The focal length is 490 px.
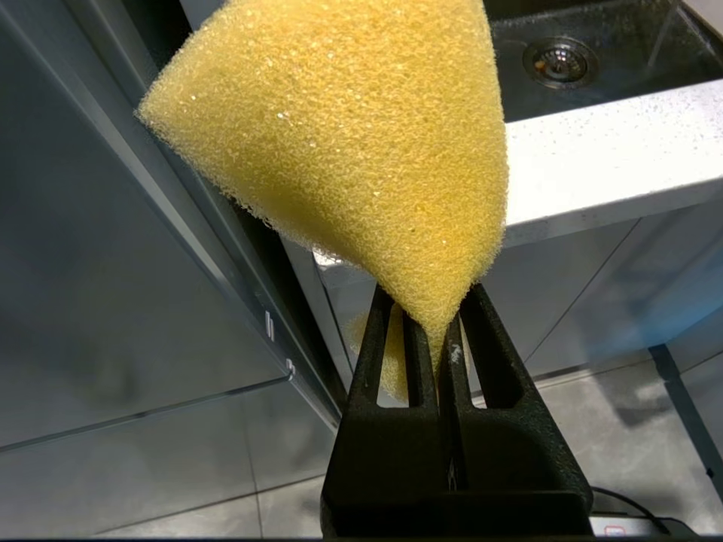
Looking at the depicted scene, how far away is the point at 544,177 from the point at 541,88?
0.424 m

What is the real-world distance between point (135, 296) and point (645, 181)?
397 millimetres

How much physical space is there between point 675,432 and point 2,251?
1330 millimetres

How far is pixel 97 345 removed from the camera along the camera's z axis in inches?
14.55

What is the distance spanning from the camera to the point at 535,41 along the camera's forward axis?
79.3cm

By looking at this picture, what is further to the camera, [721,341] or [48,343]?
[721,341]

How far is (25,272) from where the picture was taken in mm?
282

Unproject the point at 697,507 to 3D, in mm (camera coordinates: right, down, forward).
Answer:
(748, 529, 1036)

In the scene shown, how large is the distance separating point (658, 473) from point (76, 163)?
128.9 centimetres

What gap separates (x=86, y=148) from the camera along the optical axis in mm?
219

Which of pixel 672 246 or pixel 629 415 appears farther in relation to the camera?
pixel 629 415

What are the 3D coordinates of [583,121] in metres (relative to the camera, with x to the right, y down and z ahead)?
(0.197, -0.132, 0.423)

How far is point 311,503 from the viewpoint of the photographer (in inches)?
42.35

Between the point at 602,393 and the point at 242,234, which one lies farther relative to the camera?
the point at 602,393

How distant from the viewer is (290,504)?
3.520 ft

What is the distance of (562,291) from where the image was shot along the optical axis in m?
0.587

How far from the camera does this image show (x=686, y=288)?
0.698m

